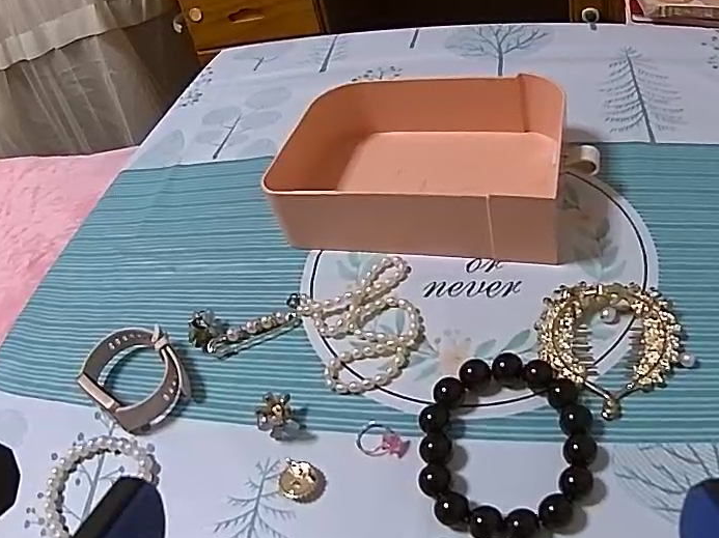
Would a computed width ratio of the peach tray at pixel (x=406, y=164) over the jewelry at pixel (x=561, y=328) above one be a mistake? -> no
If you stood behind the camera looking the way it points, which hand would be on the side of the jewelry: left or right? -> right
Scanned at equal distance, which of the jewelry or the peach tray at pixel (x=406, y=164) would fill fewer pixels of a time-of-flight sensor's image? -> the jewelry
